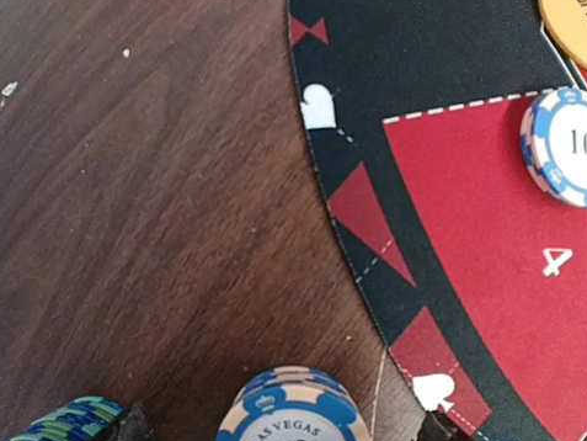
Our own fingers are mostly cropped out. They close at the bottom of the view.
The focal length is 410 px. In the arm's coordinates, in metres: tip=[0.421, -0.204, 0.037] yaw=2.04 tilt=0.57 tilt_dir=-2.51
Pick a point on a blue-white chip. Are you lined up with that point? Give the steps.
Blue-white chip: at (576, 141)
Spot straight below the gripper: (281, 436)
Gap right in the image ≈ 0.093 m
Gap up in the image ≈ 0.081 m
Image right, in the arm's axes = (cos(yaw), sin(yaw)) = (cos(2.04), sin(2.04)) = (-0.452, 0.892)
Image up, in the arm's axes = (-sin(yaw), cos(yaw)) = (-0.892, -0.452)
Move = gap right × image right + gap up × image up = 0.093 × (-0.452, 0.892) + 0.081 × (-0.892, -0.452) = (-0.114, 0.046) m
Target = tip + move = (0.421, -0.204) + (-0.114, 0.046) = (0.307, -0.158) m
Length of the move = √((-0.114)² + 0.046²) = 0.123 m
Lined up (within 0.02 m)? 0.123 ≥ 0.02, so no
